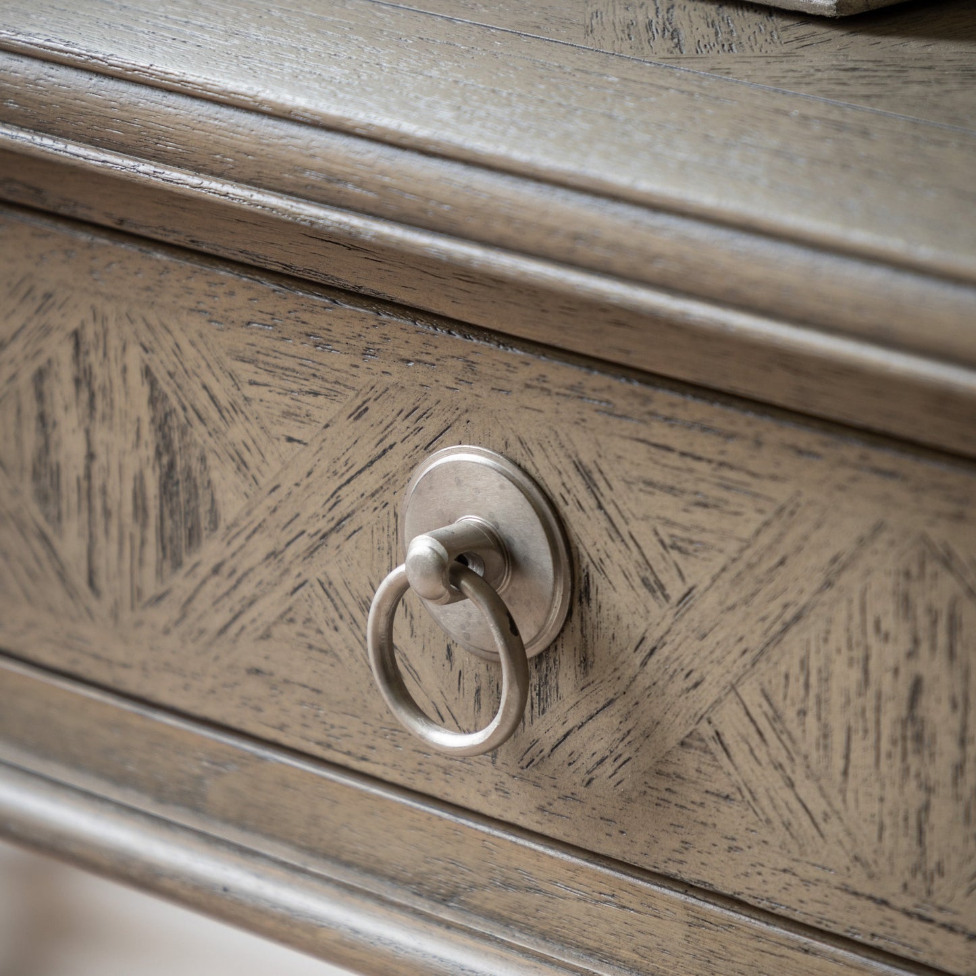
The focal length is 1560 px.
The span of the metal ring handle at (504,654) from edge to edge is 0.039m.
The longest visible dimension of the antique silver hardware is 0.060m.
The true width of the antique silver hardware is 0.036m.
